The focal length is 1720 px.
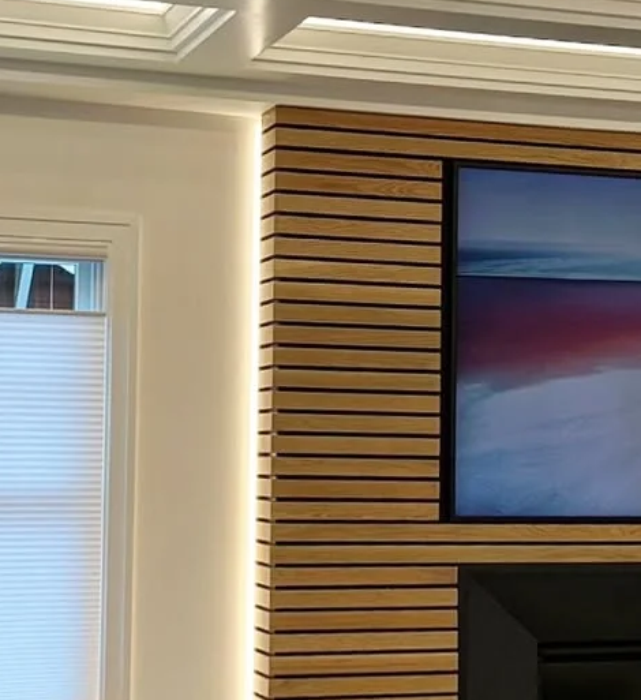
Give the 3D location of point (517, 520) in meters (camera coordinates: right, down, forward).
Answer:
(0.59, 0.51, 5.17)

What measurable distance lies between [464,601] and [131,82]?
181 centimetres

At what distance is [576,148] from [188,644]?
1891 millimetres

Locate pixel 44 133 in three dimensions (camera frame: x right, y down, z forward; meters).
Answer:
(-0.78, -0.61, 4.85)

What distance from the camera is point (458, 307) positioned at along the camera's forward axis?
515 centimetres

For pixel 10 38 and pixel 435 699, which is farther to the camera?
pixel 435 699

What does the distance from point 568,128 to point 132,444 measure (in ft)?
5.37

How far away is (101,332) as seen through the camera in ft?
16.1

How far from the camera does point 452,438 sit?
16.8ft

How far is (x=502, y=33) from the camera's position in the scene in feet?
13.4

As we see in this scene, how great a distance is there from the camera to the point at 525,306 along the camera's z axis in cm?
523

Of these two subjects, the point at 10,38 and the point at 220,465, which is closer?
the point at 10,38

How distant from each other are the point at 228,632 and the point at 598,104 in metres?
1.87

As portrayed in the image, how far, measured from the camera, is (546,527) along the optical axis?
5.20 meters

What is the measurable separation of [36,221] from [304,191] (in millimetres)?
772

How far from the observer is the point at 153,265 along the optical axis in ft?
16.3

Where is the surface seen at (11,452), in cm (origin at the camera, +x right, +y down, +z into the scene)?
(-86, 28, 480)

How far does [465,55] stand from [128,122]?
0.99 meters

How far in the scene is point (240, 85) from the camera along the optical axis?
15.5 ft

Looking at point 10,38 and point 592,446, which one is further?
point 592,446

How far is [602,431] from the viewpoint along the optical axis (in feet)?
17.3
